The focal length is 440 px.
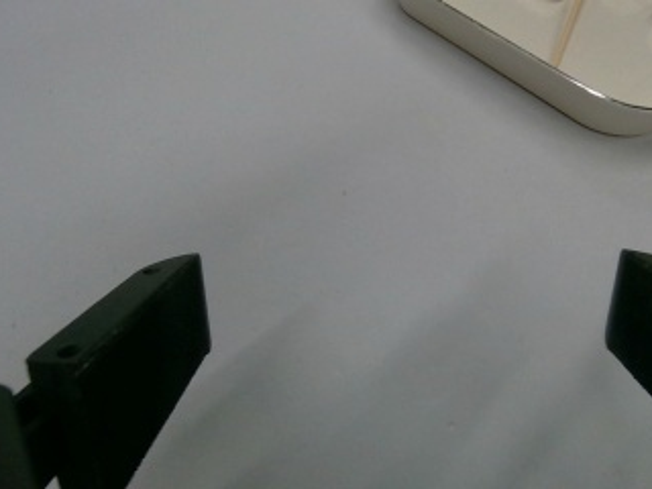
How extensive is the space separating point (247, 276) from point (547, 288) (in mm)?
91

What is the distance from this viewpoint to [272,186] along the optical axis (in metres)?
0.15

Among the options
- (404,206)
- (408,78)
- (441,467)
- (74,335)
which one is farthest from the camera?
(408,78)

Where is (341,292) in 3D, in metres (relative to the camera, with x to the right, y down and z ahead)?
(0.005, 0.014, 0.131)

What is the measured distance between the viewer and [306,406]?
114 millimetres

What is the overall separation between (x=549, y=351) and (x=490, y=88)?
0.367 feet

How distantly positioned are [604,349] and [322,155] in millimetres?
109

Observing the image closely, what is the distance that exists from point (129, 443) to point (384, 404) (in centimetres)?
6.4

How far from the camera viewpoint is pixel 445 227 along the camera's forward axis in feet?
0.47

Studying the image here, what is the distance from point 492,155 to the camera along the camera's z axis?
15.8 centimetres

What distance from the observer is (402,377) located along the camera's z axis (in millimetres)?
117

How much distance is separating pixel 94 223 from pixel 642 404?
170 mm

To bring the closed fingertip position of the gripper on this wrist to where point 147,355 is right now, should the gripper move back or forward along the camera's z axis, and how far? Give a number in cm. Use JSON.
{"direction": "back", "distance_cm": 3.8}

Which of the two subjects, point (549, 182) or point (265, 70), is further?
point (265, 70)

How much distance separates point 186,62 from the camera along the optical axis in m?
0.19

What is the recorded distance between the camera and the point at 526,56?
16.0cm

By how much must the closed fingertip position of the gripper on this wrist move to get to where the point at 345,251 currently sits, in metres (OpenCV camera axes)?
(-0.012, -0.005, 0.026)

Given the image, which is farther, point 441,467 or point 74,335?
point 441,467

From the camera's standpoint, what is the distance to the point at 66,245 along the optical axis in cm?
14.3

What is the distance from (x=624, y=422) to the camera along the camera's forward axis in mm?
108

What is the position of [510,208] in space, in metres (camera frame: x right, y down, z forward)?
(0.063, -0.012, 0.145)

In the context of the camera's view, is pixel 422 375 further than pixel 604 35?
No

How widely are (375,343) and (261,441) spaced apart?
0.04 metres

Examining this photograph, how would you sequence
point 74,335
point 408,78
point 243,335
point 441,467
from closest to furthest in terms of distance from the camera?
point 74,335 → point 441,467 → point 243,335 → point 408,78

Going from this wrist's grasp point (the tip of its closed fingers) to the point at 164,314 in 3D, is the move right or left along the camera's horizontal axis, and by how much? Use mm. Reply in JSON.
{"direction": "left", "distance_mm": 47}

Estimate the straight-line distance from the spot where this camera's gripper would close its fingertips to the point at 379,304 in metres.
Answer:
0.02

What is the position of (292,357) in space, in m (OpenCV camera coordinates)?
(-0.009, 0.031, 0.122)
